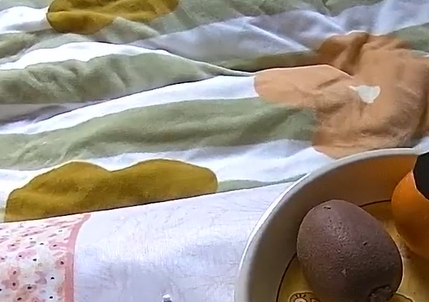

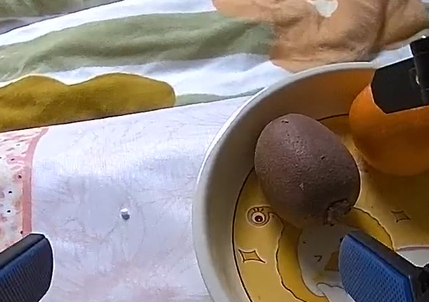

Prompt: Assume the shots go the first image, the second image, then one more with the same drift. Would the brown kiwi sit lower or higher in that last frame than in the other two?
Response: higher

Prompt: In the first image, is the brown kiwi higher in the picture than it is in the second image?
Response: no

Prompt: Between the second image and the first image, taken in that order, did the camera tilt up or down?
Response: up

